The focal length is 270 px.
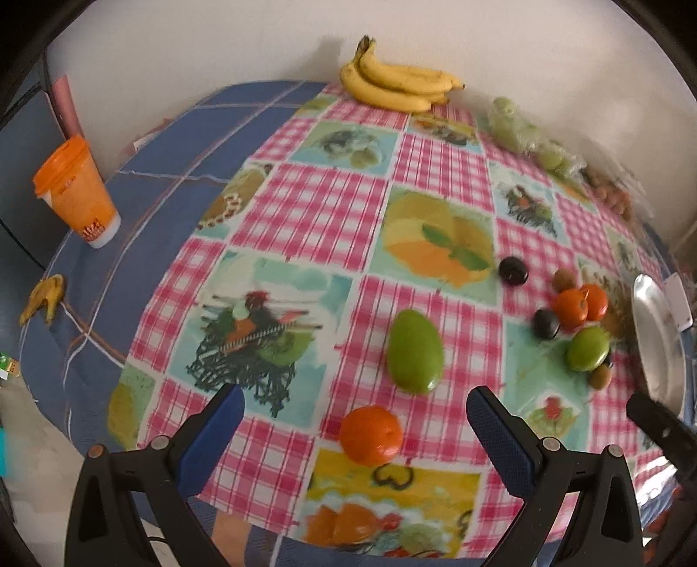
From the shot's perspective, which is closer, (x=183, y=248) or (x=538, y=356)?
(x=538, y=356)

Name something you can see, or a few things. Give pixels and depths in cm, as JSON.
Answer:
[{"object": "nearby orange", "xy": [370, 434], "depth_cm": 13.2}]

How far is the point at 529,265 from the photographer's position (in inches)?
9.05

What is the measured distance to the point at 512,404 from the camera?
169mm

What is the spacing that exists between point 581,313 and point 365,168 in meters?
0.267

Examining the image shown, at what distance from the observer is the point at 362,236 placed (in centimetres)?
22.7

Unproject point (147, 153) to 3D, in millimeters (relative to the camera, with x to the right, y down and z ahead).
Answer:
(-345, -257, 293)

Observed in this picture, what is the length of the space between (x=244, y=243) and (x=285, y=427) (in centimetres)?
15.5

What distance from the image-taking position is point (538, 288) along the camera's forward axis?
0.219 m

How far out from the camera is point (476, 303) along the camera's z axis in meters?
0.206

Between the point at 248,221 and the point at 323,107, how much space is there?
0.892ft

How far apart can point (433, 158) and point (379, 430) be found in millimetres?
312

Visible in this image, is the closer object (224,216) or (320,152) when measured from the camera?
(224,216)

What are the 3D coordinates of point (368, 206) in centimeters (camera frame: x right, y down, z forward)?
(1.5, -9.6, 24.4)

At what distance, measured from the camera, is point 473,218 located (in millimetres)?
249

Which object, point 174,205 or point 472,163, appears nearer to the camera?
point 174,205

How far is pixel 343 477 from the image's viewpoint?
14.4 cm

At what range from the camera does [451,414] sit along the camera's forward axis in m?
0.165
